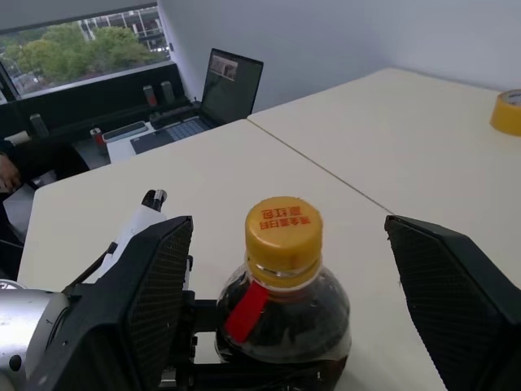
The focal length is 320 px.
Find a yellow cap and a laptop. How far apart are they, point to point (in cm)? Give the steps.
Yellow cap: pixel (282, 224), depth ≈ 10.4 cm
Laptop: pixel (232, 81), depth ≈ 89.7 cm
Offset across the image ≈ 34.0 cm
Depth offset = 89.7 - 10.4 = 79.3 cm
Distance = √(offset across the image² + depth offset²) = √(34.0² + 79.3²) = 86.3 cm
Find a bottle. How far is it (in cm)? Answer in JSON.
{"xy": [301, 323], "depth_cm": 12.9}
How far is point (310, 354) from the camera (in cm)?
13.6
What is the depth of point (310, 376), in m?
0.143
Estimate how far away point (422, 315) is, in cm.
8.3
